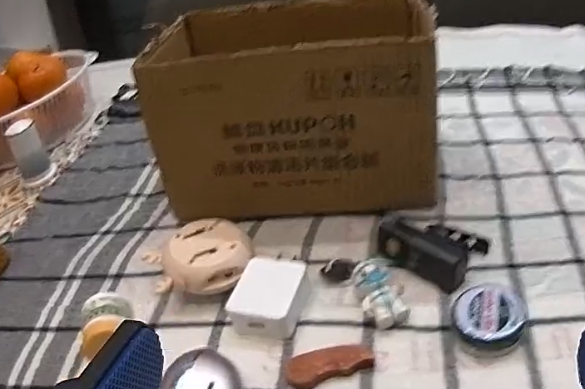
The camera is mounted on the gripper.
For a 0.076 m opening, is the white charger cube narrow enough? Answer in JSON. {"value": true}
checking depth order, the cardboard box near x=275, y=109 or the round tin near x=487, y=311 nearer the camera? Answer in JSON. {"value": "round tin"}
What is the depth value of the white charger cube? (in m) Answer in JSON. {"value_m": 0.327}
